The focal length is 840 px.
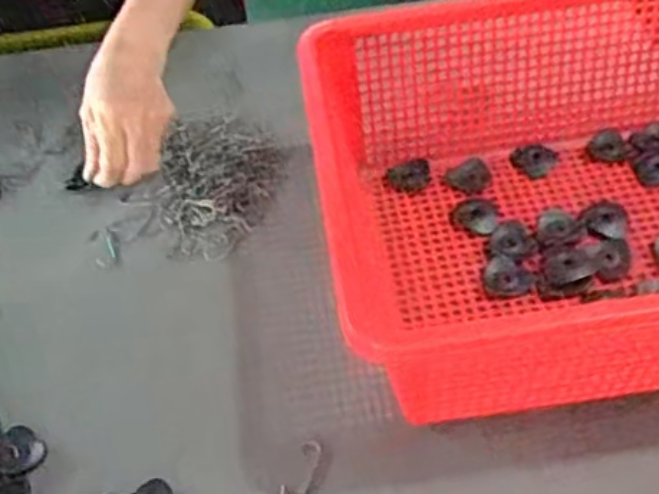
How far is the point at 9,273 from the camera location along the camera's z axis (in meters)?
0.640

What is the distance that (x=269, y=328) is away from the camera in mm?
591

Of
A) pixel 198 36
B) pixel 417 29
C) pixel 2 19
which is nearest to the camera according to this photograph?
pixel 417 29

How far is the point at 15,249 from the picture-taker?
657 mm

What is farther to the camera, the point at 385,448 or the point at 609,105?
the point at 609,105

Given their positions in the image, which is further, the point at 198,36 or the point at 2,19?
the point at 2,19

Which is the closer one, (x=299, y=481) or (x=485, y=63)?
(x=299, y=481)

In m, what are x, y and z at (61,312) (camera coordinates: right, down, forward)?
(-0.196, 0.048, 0.610)

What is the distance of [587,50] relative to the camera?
0.663 meters

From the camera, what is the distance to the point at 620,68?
2.210 feet

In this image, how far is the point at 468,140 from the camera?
2.278 ft

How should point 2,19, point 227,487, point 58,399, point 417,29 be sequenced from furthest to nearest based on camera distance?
point 2,19
point 417,29
point 58,399
point 227,487

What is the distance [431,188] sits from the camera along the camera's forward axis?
2.215 feet

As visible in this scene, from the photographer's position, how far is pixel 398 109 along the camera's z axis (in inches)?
26.51

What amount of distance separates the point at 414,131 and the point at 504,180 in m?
0.083

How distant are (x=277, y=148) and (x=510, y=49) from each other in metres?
0.210

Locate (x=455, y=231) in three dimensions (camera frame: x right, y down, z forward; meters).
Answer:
(0.095, -0.011, 0.634)

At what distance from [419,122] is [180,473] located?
33.6cm

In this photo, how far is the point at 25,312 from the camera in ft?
2.012

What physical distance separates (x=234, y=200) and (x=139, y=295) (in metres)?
0.115

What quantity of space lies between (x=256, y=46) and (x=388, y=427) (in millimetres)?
438

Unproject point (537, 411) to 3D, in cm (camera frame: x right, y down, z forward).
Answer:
(12.9, 10.2, 52.4)

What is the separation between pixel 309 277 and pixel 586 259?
7.87 inches
